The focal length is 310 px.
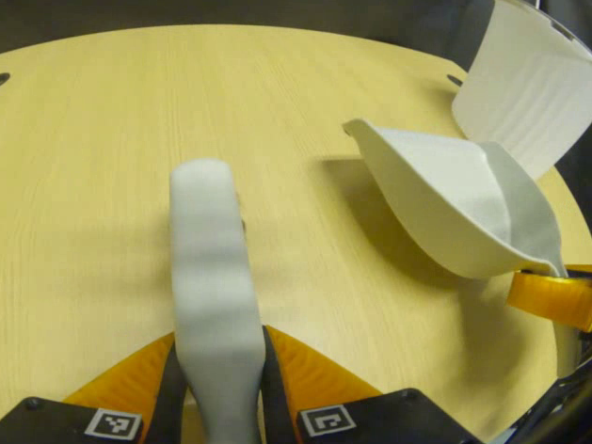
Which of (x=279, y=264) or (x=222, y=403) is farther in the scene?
(x=279, y=264)

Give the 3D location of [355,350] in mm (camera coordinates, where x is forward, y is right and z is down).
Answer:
(174, 42, 91)

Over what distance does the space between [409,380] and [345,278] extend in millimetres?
99

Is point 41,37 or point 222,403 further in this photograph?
point 41,37

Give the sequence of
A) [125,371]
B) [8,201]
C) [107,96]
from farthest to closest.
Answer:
[107,96], [8,201], [125,371]

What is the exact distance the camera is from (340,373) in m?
0.105

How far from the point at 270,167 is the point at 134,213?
110 millimetres

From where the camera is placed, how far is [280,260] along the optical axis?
0.634 ft

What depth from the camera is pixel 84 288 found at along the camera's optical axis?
14.4 centimetres

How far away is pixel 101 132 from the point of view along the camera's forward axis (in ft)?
0.663

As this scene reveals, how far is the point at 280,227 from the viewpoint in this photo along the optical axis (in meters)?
0.206

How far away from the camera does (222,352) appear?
104 mm

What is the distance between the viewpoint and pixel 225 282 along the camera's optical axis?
0.387 ft

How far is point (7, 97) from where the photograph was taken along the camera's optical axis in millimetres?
187

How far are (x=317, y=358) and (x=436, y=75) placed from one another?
561 millimetres

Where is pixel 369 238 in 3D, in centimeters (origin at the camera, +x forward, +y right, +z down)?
(22.1, 5.5, 1.4)

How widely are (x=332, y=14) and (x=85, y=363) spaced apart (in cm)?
58.7

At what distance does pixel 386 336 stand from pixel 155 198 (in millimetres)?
191

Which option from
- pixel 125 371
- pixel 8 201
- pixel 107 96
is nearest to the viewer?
pixel 125 371

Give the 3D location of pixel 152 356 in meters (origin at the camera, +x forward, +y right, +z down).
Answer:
(0.106, -0.056, 0.067)

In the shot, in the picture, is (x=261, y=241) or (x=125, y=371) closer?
(x=125, y=371)

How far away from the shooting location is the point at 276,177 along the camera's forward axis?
0.744ft

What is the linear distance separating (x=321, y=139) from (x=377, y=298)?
0.159 metres
